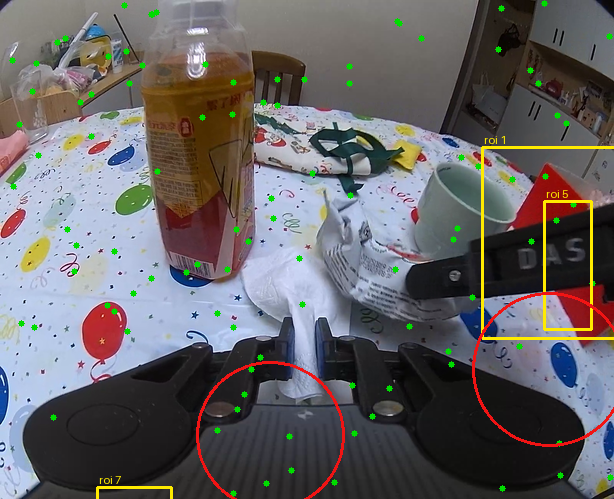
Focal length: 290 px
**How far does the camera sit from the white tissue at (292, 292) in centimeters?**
That's 16.7 centimeters.

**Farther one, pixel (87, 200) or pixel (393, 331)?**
That would be pixel (87, 200).

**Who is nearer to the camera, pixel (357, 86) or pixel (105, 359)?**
That would be pixel (105, 359).

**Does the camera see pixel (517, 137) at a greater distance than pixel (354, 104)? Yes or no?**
Yes.

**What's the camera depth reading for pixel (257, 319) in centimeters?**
Looks like 19.1 centimeters.

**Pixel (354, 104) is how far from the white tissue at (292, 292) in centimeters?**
About 118.5 centimeters apart.

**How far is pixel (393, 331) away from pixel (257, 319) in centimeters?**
About 9.7 centimeters apart.

